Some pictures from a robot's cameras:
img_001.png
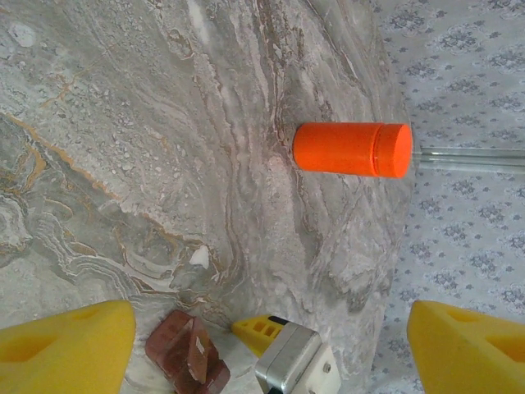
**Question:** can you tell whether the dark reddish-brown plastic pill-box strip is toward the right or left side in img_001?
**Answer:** left

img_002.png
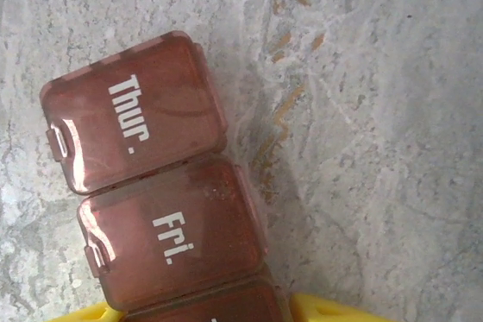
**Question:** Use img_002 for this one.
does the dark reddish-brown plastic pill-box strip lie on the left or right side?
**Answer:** left

